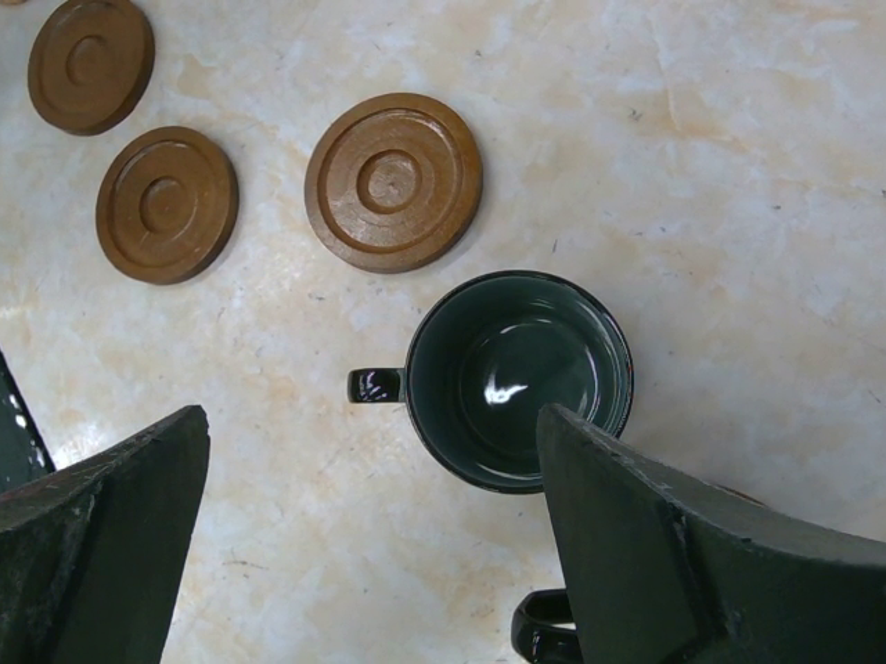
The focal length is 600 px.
how far is the hand from the dark green cup at the finger tips
In millimetres, please. Reply in plain English.
Answer: I'd put it at 182 mm.
